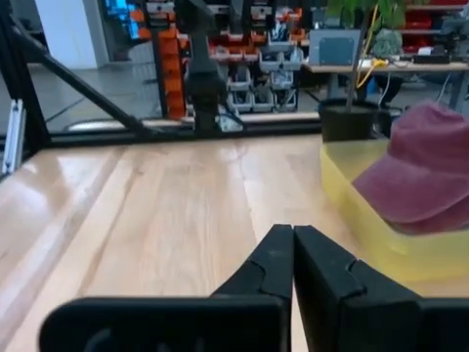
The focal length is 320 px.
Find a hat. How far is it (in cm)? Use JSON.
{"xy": [459, 167], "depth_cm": 34.6}
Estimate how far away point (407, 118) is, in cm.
41.9
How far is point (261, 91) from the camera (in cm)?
238.9
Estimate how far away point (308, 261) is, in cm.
8.1
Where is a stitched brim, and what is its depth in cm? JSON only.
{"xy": [409, 192], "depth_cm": 36.4}
